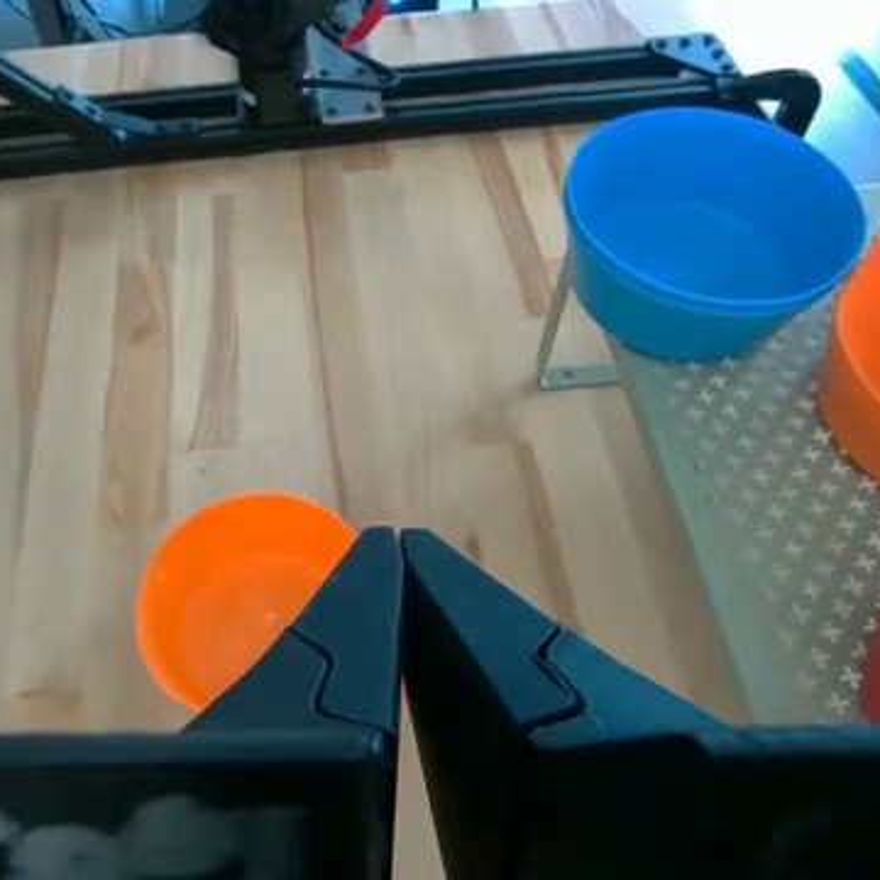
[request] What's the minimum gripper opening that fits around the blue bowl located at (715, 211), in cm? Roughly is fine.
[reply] 11 centimetres
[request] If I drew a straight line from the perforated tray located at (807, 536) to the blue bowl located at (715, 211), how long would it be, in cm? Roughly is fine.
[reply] 16 centimetres
